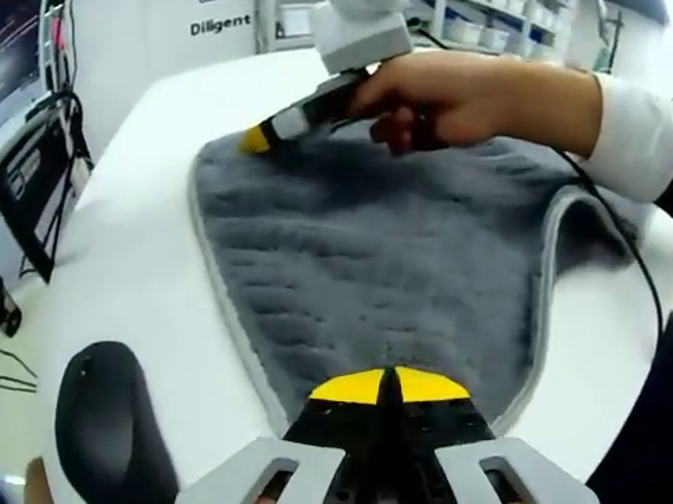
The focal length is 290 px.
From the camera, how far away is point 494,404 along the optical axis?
0.101 meters

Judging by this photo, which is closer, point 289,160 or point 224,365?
point 224,365

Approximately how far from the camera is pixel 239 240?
7.22 inches

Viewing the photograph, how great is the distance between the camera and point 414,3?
220.1 centimetres

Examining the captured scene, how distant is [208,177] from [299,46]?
2.439 m

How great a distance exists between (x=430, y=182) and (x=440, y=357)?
14.1cm

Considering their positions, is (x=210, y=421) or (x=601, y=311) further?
(x=601, y=311)

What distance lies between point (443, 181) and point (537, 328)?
0.442 ft

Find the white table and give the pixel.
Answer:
(129, 268)

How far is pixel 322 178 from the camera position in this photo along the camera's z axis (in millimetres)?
222

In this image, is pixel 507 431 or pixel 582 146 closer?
pixel 507 431

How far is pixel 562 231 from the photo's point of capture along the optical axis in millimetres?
183

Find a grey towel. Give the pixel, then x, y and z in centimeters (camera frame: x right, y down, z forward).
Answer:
(379, 268), at (2.4, 0.9, 16.3)

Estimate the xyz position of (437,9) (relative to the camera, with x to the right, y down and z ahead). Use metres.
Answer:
(0.783, -2.124, 1.812)

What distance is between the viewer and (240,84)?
52.0 centimetres

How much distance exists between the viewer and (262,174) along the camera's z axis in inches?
9.08

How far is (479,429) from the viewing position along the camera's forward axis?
0.203 ft

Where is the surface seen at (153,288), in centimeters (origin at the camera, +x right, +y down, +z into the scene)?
(-11.9, 2.4, 16.2)

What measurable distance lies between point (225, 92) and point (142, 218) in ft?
1.253
